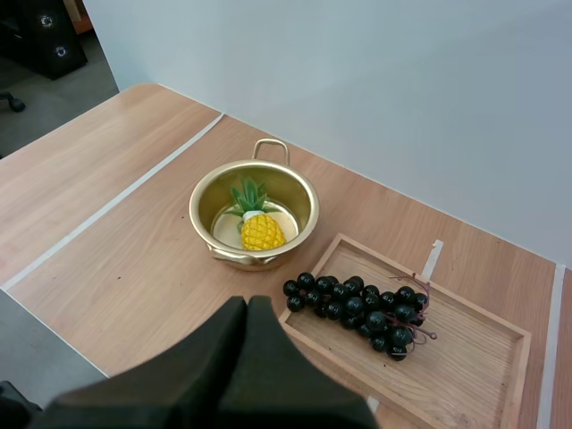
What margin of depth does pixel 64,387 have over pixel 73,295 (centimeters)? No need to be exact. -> 60 centimeters.
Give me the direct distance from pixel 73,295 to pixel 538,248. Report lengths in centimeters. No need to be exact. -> 64 centimeters.
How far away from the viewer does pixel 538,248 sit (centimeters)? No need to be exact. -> 50 centimeters.
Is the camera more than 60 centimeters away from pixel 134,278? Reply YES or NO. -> NO.
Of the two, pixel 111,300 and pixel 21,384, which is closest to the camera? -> Pixel 111,300.
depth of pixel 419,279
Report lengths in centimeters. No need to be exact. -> 45 centimeters.
